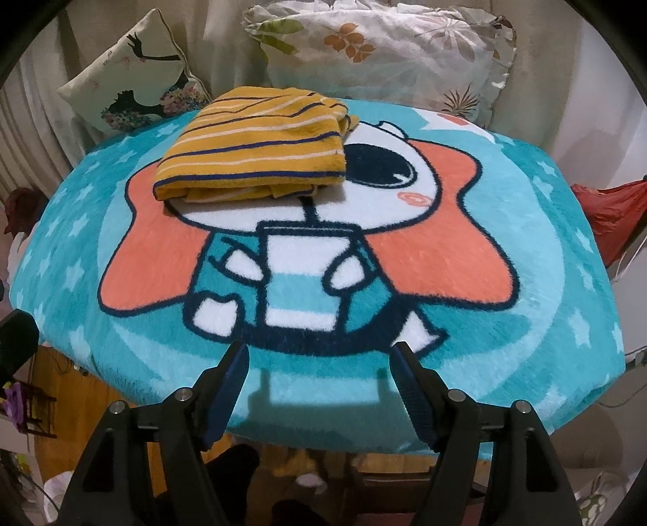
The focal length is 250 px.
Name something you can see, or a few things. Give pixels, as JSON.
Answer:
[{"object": "red bag", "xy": [614, 214]}]

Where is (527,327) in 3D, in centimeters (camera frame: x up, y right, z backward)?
(-4.4, 18.6, -16.1)

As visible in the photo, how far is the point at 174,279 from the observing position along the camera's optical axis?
197mm

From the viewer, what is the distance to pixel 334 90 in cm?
35.9

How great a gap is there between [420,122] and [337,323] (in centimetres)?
35.6

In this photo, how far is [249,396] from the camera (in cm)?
15.2

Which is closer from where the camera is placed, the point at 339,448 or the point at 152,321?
the point at 339,448

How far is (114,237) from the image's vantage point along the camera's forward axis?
0.754ft

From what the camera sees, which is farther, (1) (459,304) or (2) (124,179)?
(2) (124,179)

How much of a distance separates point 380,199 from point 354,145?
10.6cm

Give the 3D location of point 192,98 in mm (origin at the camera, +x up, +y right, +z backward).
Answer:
(386, -273, -376)

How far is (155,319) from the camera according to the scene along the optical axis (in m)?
0.178

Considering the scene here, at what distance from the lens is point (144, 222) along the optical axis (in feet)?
0.775

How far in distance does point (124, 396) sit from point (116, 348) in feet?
0.152

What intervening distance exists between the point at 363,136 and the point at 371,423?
33.3 cm

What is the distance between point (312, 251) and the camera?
20.7 cm

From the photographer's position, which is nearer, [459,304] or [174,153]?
[459,304]

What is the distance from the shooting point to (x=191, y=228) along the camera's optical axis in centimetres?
22.6
